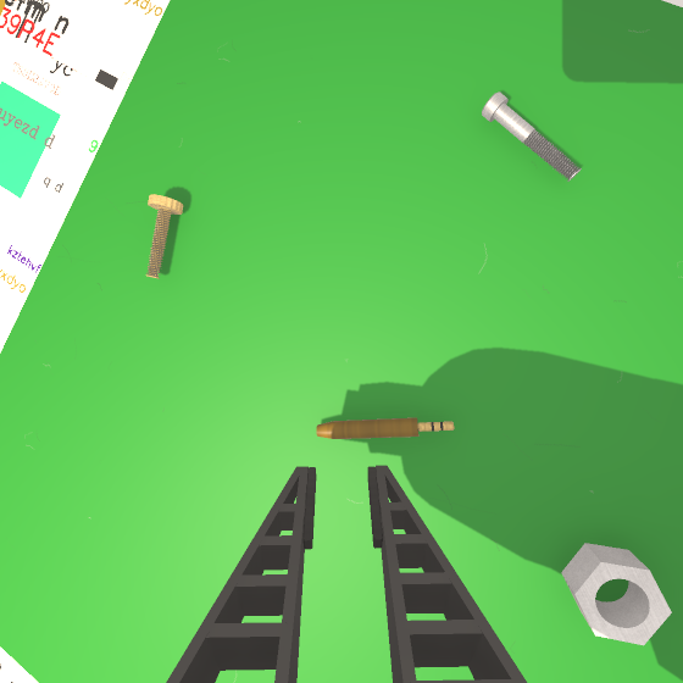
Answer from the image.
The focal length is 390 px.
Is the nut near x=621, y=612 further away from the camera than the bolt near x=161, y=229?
no
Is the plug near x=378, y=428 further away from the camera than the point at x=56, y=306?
no
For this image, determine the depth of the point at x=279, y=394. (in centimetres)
roughly 17.2 centimetres
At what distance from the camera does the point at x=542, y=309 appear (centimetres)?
roughly 15.1 centimetres
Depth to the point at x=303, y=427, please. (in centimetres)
roughly 17.0 centimetres
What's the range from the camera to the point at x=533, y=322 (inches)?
roughly 6.0 inches
